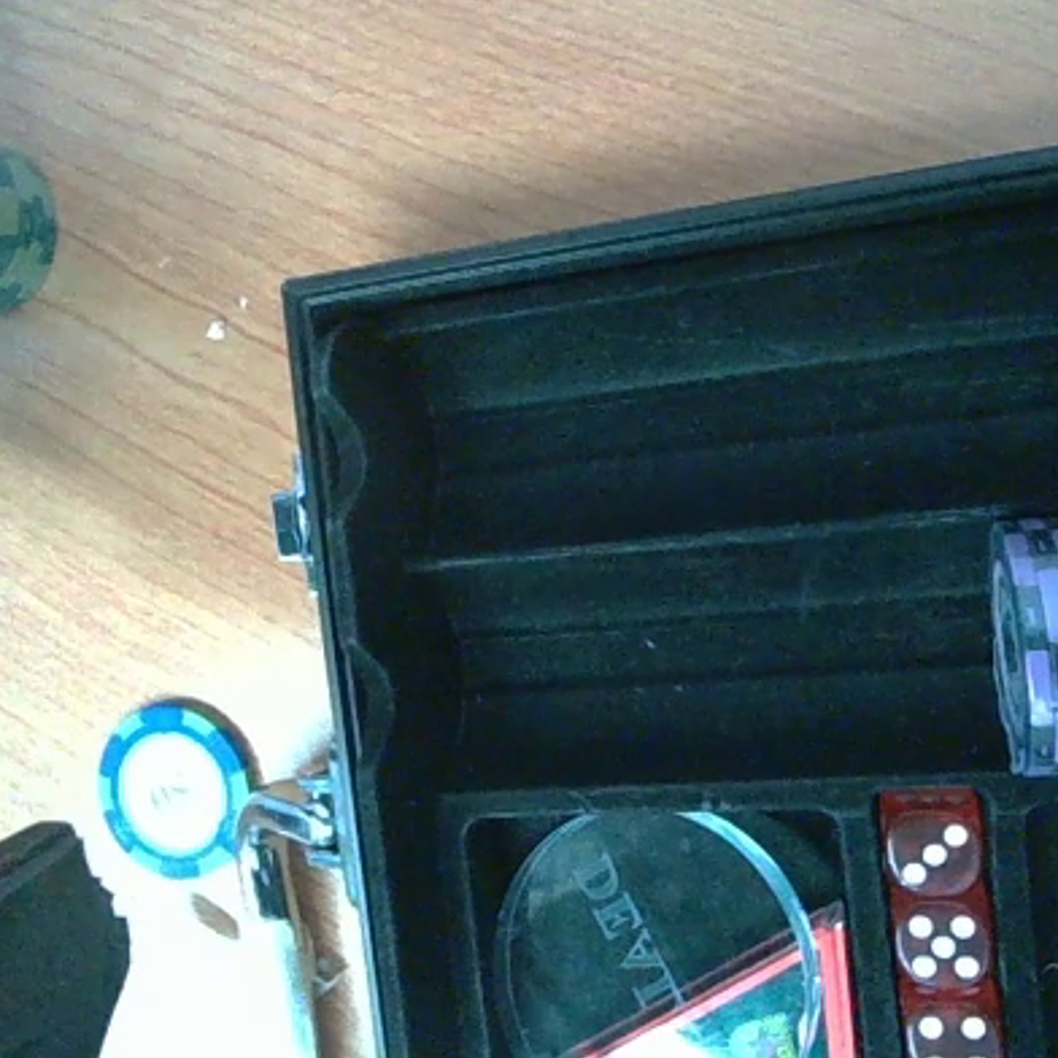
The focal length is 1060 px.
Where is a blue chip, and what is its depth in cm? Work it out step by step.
Position in the image: (176, 775)
Endpoints: (175, 703), (175, 878)
Size in pixels = 878 - 703 = 175 px
Actual size ≈ 4.0 cm
Distance from the camera = focal length * actual size / size in pixels = 1060 * 4.0 / 175 = 24.2 cm
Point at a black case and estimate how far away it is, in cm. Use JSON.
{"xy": [657, 487], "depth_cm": 19.7}
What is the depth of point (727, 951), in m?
0.187
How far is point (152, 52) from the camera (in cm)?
23.1
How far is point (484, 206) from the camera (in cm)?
21.3
